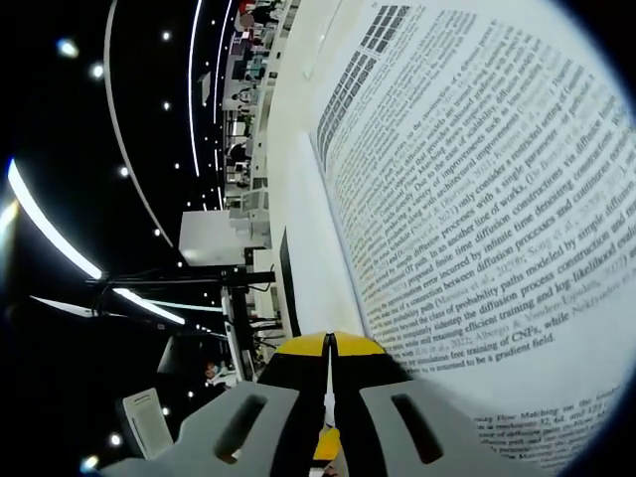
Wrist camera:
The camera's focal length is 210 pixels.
Input: Less than 2.5 meters between the lens and point (174, 353)?
Output: yep
Input: What depth does the camera see point (372, 160) at? Answer in m.
Output: around 0.1 meters
Input: depth check: point (218, 113) vs point (152, 211), which is farther
Output: point (218, 113)
